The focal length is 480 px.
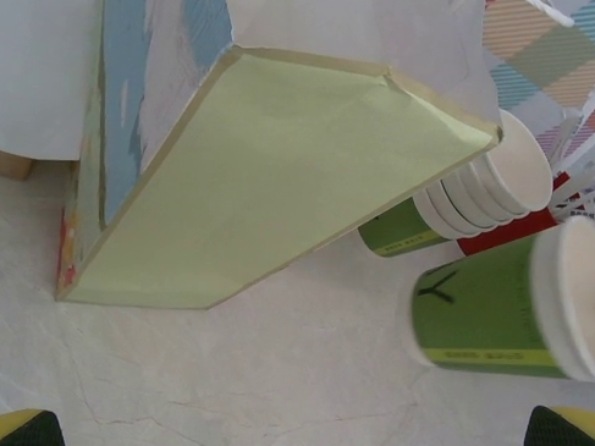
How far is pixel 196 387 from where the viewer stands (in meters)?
0.344

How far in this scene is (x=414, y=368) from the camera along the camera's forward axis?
0.477 m

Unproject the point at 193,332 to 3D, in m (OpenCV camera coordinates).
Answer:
(-0.079, 0.083, 0.358)

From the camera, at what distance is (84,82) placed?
31.3 cm

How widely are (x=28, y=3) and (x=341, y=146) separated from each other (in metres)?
0.262

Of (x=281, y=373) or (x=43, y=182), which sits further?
(x=281, y=373)

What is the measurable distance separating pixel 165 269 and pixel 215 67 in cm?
16.7

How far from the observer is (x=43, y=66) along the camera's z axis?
0.985 ft

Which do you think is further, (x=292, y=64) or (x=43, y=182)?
(x=43, y=182)

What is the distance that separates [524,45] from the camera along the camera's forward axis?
2.105ft

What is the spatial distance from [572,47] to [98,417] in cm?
69.2

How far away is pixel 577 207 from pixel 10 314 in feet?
1.718

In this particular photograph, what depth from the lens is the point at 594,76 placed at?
2.232 ft

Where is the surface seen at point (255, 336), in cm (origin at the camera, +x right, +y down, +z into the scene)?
(-3.4, 9.3, 38.8)

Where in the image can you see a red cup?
(503, 233)

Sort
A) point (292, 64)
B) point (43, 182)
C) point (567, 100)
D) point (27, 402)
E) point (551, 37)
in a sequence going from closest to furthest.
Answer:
point (292, 64), point (27, 402), point (43, 182), point (551, 37), point (567, 100)

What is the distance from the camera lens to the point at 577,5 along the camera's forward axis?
0.589 m

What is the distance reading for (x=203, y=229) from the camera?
0.718ft
